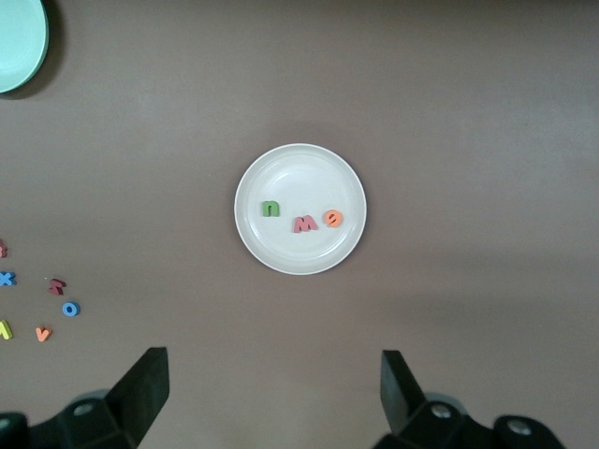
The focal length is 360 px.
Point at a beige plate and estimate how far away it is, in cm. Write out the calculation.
Pixel: (299, 172)
Endpoints: (234, 209), (367, 209)
Size in the image = 367 − 234 = 133 px
True size ≈ 19.9 cm
Depth = focal length × true size / size in the image = 360 × 19.9 / 133 = 53.9 cm
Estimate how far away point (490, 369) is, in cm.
58.8
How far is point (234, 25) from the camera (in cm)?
52.9
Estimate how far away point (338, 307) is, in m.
0.588
